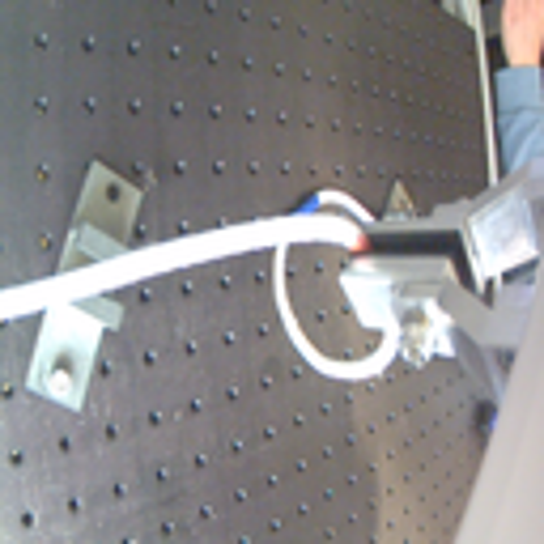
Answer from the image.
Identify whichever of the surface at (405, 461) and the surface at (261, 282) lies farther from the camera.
surface at (405, 461)

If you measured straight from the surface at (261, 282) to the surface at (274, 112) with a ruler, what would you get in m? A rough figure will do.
0.08

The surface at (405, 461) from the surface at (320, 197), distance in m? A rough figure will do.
0.20

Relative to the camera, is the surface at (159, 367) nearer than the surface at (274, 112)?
yes

